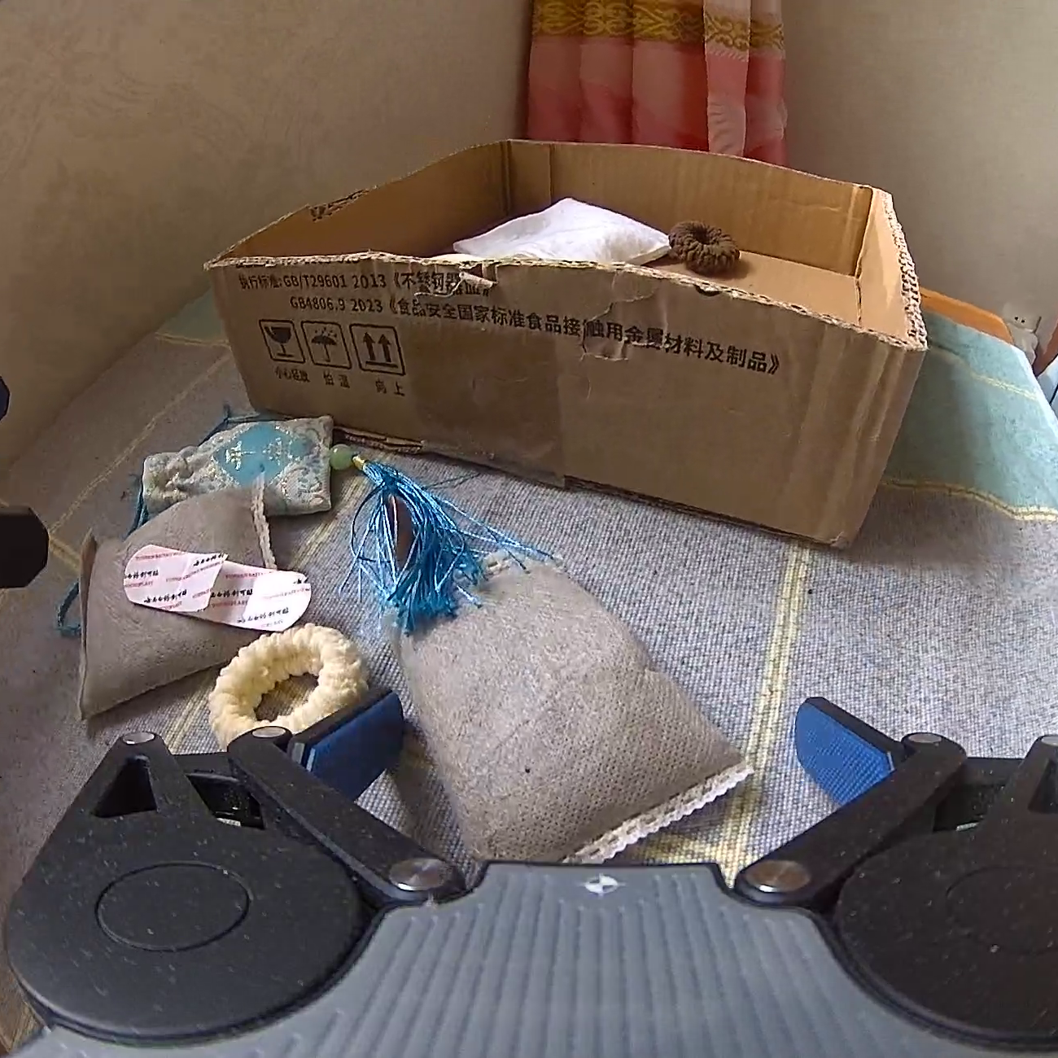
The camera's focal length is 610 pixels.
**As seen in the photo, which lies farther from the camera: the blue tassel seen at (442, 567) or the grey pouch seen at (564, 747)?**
The blue tassel.

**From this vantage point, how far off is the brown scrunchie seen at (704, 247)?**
29.0 centimetres.

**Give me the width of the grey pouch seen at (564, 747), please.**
5.8 centimetres.

